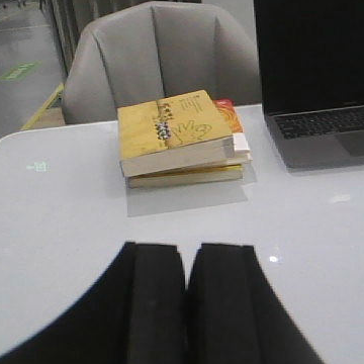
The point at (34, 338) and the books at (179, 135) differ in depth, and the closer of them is the point at (34, 338).
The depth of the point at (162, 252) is 4.4 inches.
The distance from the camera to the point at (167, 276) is 4.0 inches.
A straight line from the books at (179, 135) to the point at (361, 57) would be 14.7 inches long.
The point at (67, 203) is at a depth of 26.3 inches.
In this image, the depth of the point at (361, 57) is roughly 32.4 inches.
